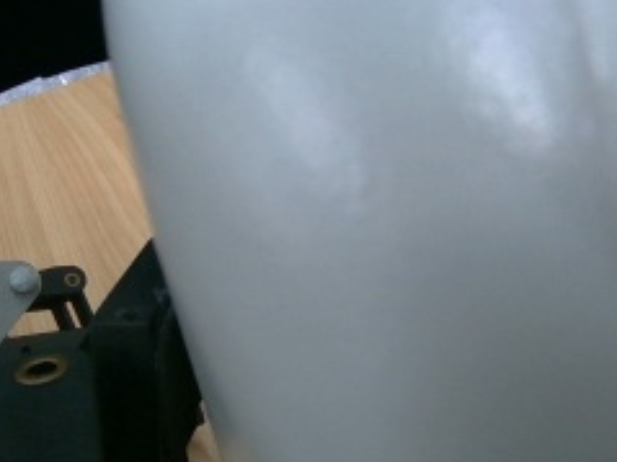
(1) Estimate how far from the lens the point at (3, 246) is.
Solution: 27.2 centimetres
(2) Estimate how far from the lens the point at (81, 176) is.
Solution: 30.0 centimetres
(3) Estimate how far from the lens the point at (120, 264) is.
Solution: 26.3 centimetres
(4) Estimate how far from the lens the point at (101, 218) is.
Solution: 28.1 centimetres
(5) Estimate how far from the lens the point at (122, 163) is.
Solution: 30.5 centimetres
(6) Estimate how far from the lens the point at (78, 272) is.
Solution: 19.2 centimetres
